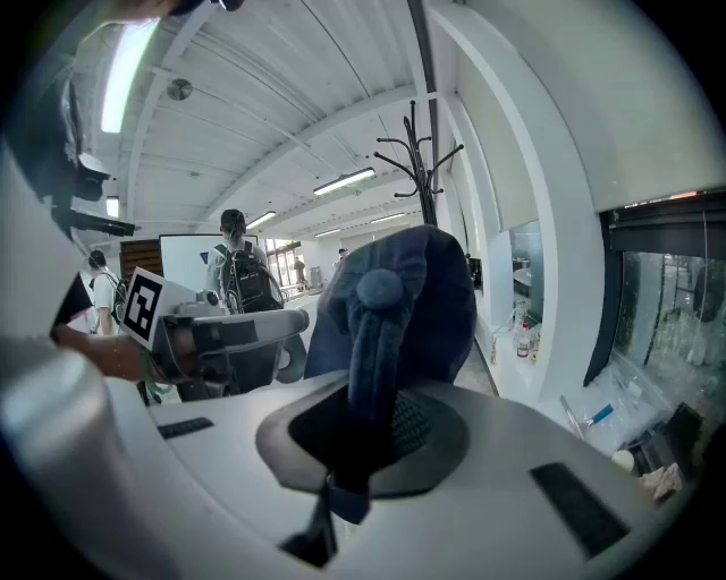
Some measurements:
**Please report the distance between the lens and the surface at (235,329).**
It's roughly 11.8 cm from the lens.

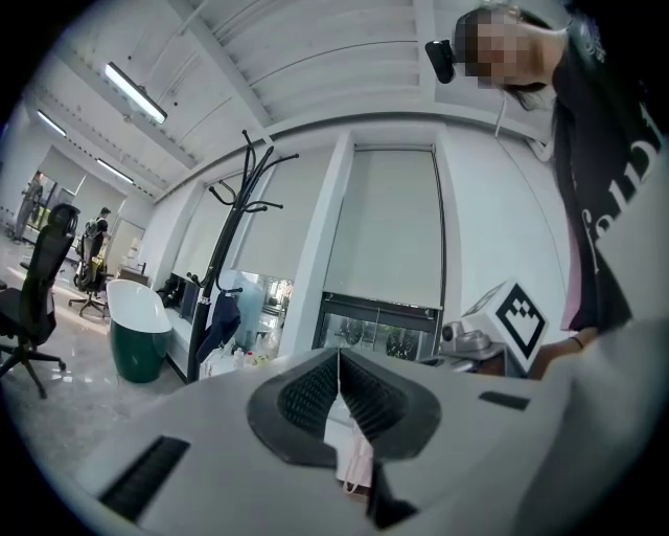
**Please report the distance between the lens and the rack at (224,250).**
It's roughly 53.8 cm from the lens.

